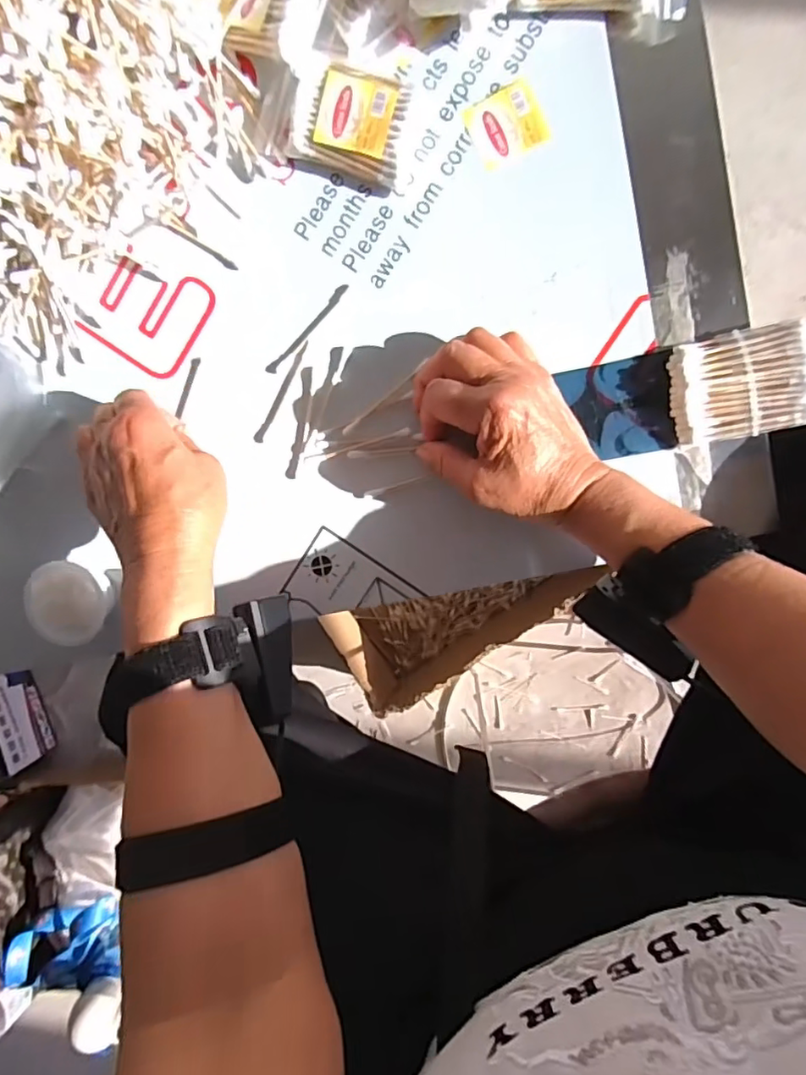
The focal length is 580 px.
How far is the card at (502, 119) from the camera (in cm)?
35.6
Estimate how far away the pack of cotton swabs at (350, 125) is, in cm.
35.5
